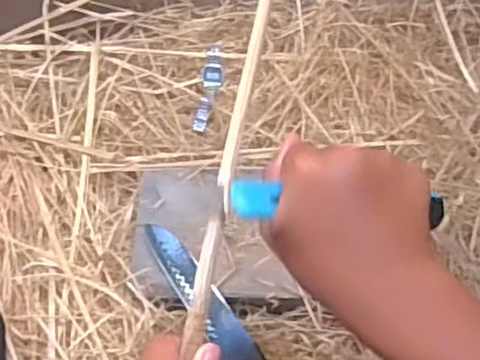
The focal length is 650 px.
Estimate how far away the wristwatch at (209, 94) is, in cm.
97.8
